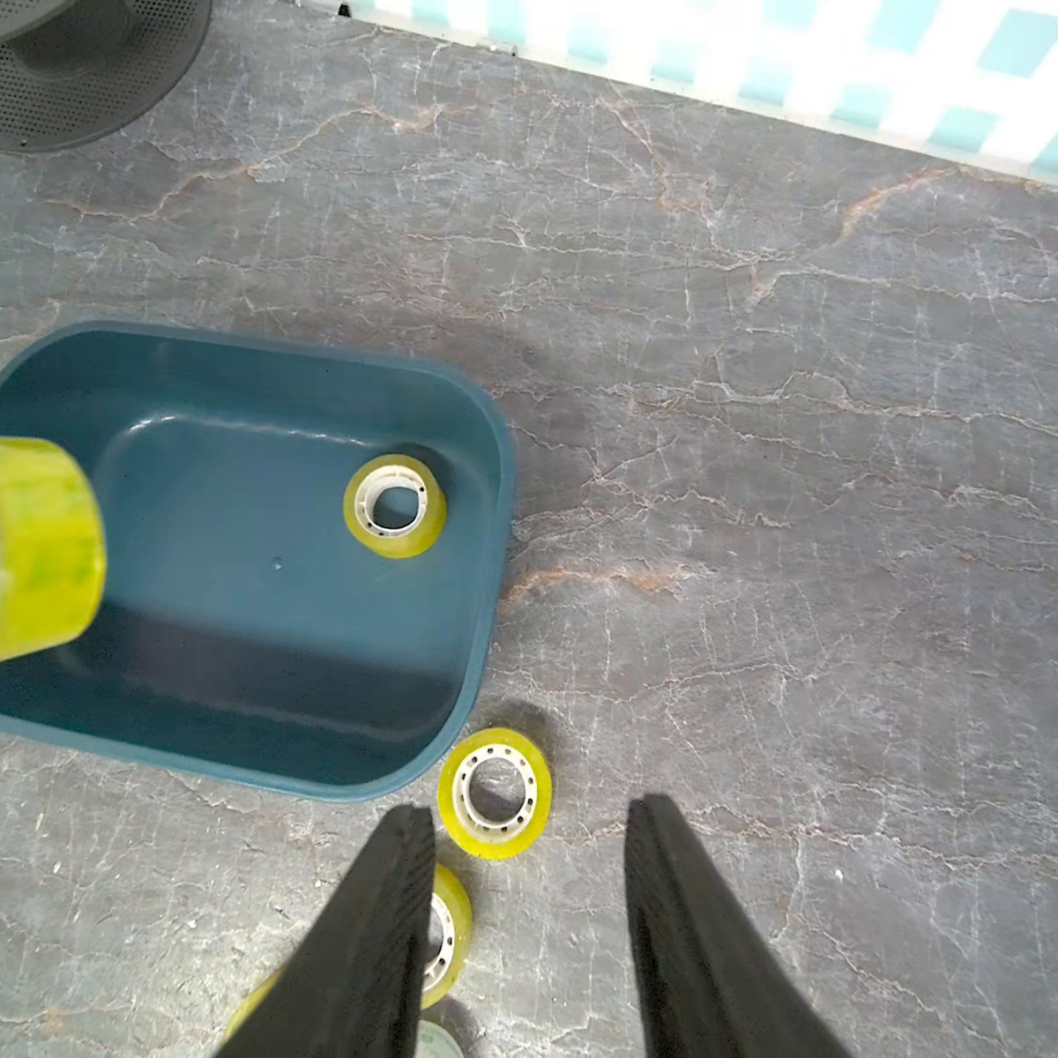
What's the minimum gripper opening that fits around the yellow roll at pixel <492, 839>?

In reality, the yellow roll at pixel <492, 839> is 4.8 cm wide.

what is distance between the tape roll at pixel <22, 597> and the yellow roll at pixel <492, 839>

The vector from the tape roll at pixel <22, 597> to the yellow roll at pixel <492, 839> has a length of 18.9 cm.

